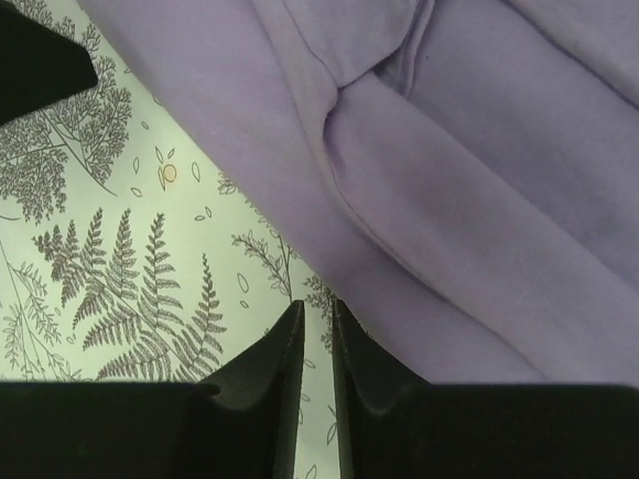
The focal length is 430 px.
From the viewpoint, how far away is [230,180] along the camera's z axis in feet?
0.576

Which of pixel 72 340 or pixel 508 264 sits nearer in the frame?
pixel 508 264

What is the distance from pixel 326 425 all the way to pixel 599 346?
105mm

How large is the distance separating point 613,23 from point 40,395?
15.3 cm

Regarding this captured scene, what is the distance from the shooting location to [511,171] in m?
0.135

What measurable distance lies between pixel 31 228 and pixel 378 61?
0.202 m

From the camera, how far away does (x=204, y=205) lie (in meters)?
0.186

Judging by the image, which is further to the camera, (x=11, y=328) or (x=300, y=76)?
(x=11, y=328)

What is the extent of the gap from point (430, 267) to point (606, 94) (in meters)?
0.071

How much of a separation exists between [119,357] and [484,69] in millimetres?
207

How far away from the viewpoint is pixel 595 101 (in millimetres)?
125

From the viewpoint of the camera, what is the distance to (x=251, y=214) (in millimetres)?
178

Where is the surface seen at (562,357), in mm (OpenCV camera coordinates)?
(75, 36, 130)

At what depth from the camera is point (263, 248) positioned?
178 millimetres

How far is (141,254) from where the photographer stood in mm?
203

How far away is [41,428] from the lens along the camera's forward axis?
32mm

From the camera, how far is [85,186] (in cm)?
21.1

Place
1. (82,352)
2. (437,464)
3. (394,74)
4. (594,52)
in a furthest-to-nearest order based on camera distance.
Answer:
(82,352) → (394,74) → (594,52) → (437,464)

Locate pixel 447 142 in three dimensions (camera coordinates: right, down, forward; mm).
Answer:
(39, -29, 132)

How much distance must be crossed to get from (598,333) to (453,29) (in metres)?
0.104

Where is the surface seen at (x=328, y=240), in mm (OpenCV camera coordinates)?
(3, 0, 161)

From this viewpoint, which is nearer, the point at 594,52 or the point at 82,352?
the point at 594,52

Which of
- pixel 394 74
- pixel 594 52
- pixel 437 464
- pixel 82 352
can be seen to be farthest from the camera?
pixel 82 352
